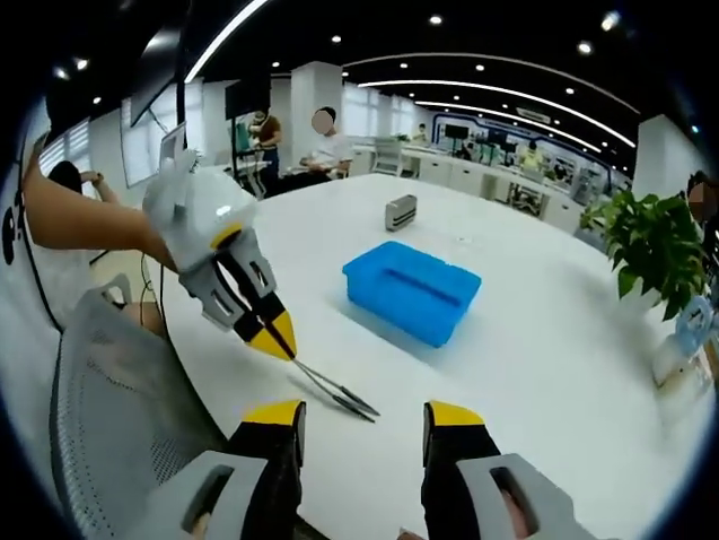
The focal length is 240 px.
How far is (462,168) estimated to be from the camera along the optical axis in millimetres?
2238

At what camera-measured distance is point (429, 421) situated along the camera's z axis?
7.8 cm

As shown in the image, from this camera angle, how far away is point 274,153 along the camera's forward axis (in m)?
2.18

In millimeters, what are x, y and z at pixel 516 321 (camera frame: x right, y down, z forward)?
(245, 76, 308)

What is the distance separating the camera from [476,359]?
0.25 m

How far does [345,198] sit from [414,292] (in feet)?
1.74

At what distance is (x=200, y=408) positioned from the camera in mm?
191

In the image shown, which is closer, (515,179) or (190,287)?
(190,287)

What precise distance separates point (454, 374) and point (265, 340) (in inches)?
8.13

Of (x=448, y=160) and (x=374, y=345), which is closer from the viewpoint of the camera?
(x=374, y=345)

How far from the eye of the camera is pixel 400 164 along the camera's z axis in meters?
2.60

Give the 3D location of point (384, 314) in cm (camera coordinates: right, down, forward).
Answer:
(3.3, 5.9, 31.0)

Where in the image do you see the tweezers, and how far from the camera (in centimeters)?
(338, 394), 22.0 centimeters

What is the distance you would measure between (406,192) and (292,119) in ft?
11.41

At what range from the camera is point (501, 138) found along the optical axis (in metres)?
3.66

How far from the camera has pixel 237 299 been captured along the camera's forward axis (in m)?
0.19

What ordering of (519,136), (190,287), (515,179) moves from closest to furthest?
(190,287) < (515,179) < (519,136)

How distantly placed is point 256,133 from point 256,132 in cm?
1.2
